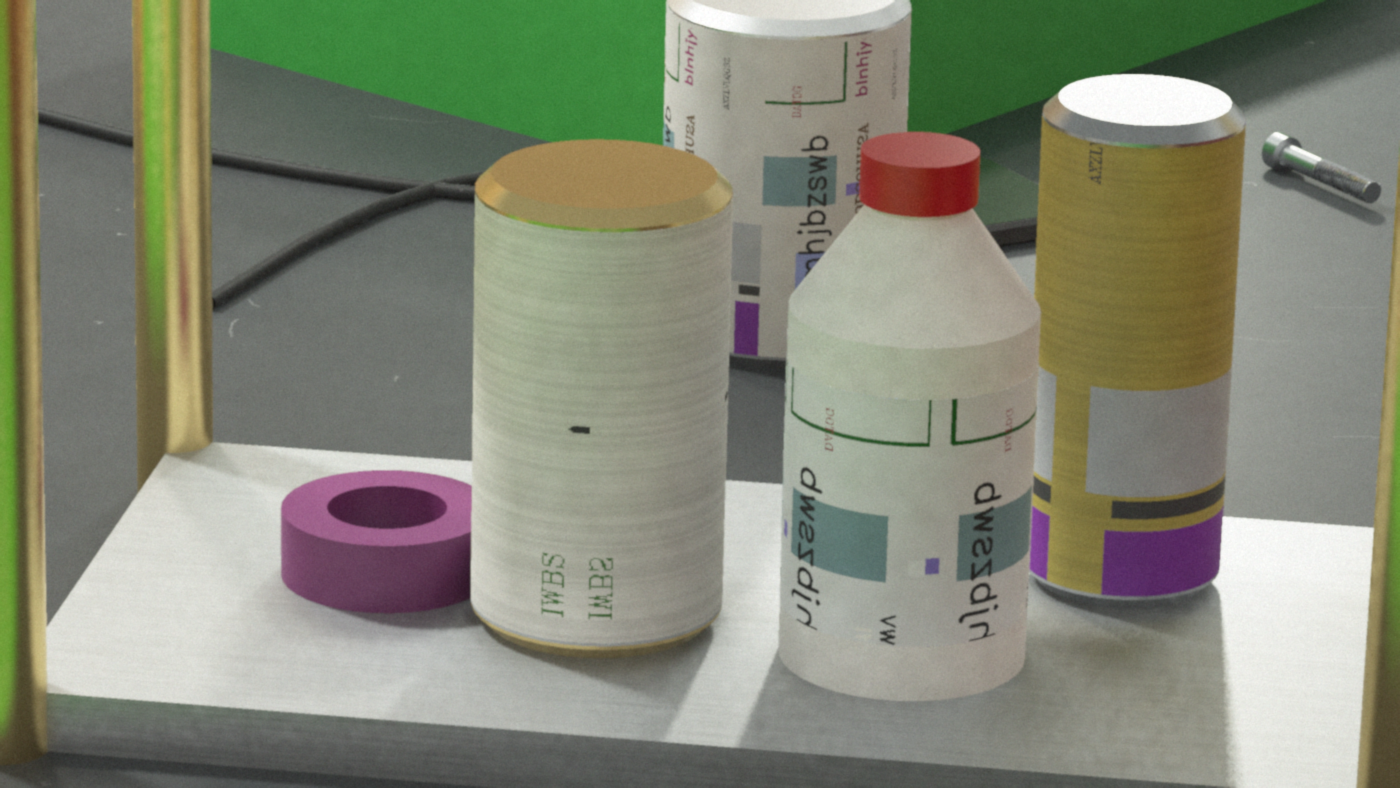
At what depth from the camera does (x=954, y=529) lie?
144.1 centimetres

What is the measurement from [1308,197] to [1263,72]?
14.6cm

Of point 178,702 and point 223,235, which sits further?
point 223,235

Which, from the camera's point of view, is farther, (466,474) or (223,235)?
(223,235)

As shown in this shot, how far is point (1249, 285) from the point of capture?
1823mm

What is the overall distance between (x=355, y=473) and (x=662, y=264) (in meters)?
0.145

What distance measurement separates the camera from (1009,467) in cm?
144.6

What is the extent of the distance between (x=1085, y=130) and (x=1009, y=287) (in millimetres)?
59

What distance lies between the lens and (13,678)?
143.7 centimetres

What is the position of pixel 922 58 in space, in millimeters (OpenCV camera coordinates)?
(76, -114, 1949)

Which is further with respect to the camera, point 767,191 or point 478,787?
point 767,191

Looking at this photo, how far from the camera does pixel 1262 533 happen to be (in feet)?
5.159

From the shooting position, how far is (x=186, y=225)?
1590mm

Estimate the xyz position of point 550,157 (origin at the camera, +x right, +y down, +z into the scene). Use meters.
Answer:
(-0.039, -0.061, 1.475)

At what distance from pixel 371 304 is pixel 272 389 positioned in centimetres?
8.4

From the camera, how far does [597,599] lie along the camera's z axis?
146.7cm

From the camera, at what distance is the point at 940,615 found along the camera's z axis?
1448 mm
